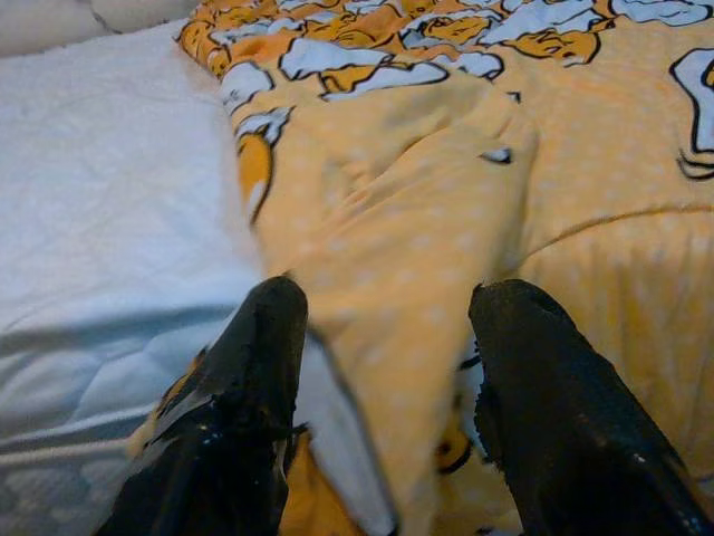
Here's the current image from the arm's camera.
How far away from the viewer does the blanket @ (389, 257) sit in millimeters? 281
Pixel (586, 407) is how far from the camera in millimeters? 62
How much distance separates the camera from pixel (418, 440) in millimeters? 251
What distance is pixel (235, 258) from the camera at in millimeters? 362
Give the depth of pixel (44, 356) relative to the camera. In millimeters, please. 348
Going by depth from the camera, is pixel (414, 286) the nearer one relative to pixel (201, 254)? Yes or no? yes
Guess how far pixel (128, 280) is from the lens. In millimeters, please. 367
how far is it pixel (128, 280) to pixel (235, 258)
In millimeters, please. 91
